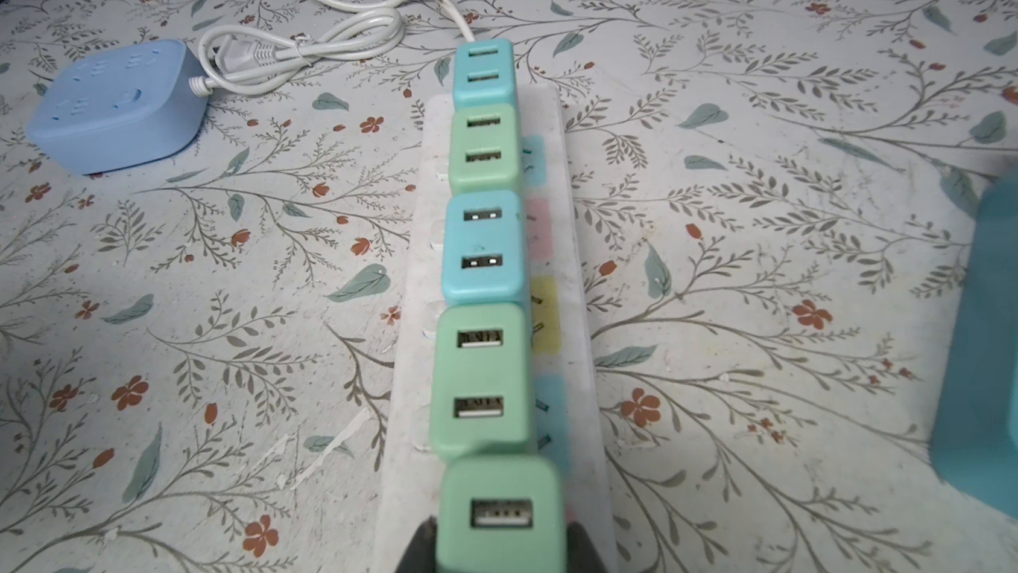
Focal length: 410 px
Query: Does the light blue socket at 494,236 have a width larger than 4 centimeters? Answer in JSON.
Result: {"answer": false}
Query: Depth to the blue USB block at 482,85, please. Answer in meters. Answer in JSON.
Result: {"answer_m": 0.161}
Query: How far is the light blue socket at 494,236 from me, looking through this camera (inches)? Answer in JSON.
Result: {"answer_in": 5.0}
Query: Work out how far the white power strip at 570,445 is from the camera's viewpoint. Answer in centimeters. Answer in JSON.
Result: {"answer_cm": 13.8}
